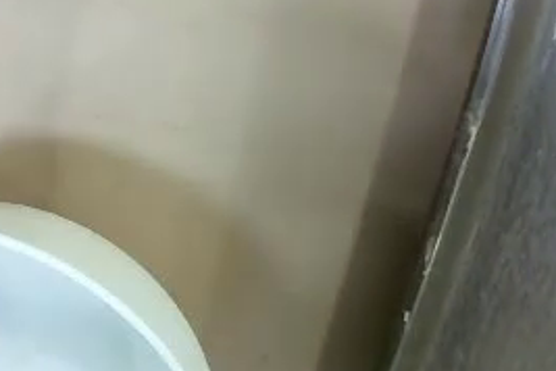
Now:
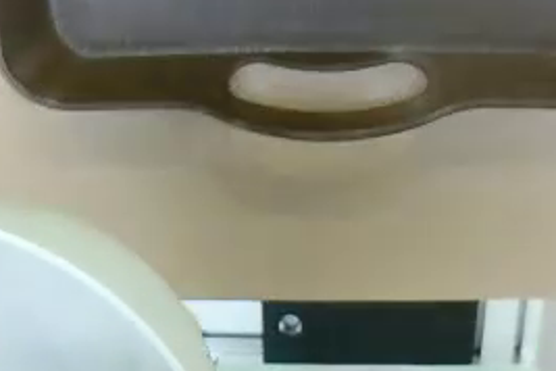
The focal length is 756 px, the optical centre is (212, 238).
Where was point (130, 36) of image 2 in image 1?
out of view
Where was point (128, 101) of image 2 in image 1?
out of view
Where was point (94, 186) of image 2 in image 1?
out of view
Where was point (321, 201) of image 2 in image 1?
out of view
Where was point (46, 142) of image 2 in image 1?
out of view
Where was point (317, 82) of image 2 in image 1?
out of view
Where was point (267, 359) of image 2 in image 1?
out of view
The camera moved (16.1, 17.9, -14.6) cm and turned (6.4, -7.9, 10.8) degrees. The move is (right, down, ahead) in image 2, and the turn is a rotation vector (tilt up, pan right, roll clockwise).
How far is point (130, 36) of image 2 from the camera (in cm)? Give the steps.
Same point in image 1: out of view, so can't triangulate
Depth by eye ≈ 33.2 cm
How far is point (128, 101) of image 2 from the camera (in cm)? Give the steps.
Same point in image 1: out of view, so can't triangulate
Depth by eye ≈ 31.7 cm
